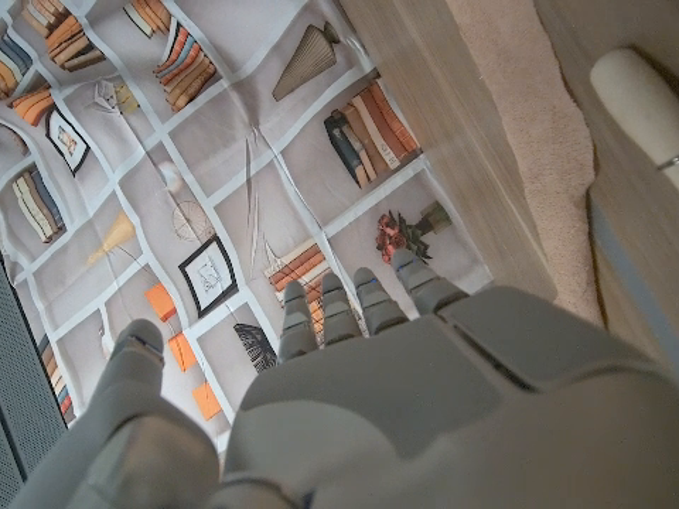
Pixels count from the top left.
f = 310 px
What's the distance to the wrap @ (x=526, y=129) from the camera position in inches? Answer: Roughly 9.9 inches from the viewpoint.
how far apart the wrap @ (x=526, y=129) and pixel (x=504, y=110)
(Unit: inches) Answer: About 0.9 inches apart.
Range to pixel (x=572, y=277) in inches? Answer: Pixel (x=572, y=277) sits about 10.5 inches away.
What's the z-distance of pixel (x=235, y=300) from the camera in inches? Answer: It's 20.9 inches away.
Which is closer: pixel (x=440, y=75), pixel (x=442, y=267)? Answer: Closer: pixel (x=440, y=75)
What's the distance between pixel (x=572, y=277) and pixel (x=235, y=300) in inches? Answer: Estimated: 17.7 inches.
